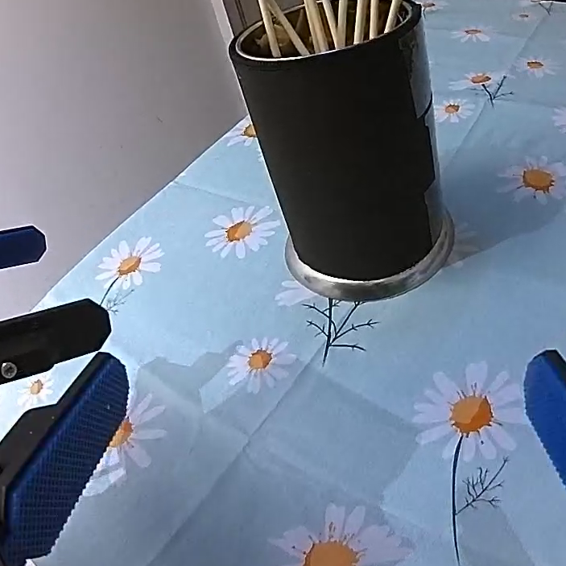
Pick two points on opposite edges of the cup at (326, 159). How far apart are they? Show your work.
Physical size: about 9.7 cm
Edge pixels: (267, 169), (434, 142)
Size in pixels = sqrt((434 - 267)^2 + (169 - 142)^2) = 169 px
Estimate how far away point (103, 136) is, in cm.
149.2
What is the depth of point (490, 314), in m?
0.284
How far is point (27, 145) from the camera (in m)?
1.272
